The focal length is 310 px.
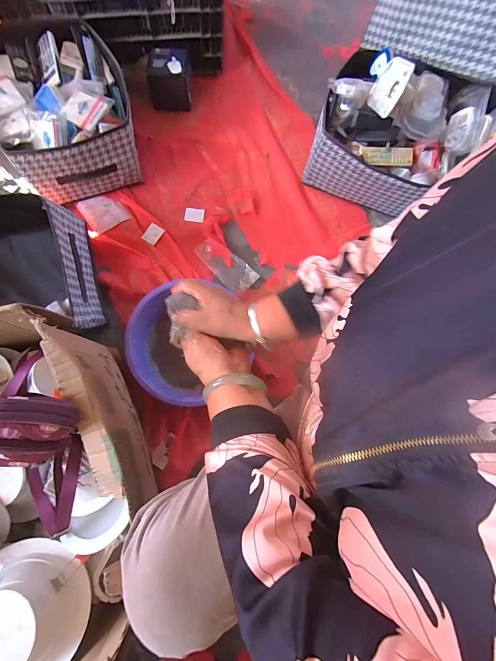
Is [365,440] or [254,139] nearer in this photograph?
[365,440]

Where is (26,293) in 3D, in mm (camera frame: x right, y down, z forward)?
(-582, -97, 759)

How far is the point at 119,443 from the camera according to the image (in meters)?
0.440

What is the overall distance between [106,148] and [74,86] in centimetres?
20.8

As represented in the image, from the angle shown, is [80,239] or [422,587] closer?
[422,587]

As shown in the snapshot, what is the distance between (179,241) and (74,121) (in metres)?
0.380

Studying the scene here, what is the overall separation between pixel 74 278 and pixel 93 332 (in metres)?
0.168

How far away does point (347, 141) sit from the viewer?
2.647 feet

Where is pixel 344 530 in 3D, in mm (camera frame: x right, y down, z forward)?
(63, 134, 211)

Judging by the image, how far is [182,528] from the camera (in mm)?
291

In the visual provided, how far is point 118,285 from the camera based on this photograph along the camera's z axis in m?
0.799

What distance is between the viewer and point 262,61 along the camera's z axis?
3.495ft

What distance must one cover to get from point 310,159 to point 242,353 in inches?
28.10

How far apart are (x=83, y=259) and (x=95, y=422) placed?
0.480 meters

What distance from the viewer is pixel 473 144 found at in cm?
78.4

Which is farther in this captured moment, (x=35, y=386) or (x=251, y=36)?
(x=251, y=36)

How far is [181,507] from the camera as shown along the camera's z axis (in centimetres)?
31.5

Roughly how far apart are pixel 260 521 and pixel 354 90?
0.929 meters

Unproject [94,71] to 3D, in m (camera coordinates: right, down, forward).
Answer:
(-0.436, -0.729, 0.824)

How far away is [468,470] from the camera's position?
6.08 inches

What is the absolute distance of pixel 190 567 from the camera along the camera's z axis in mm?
273

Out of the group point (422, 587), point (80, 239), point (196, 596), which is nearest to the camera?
point (422, 587)

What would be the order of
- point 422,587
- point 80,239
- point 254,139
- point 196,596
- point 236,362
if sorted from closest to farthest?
point 422,587 < point 196,596 < point 236,362 < point 80,239 < point 254,139
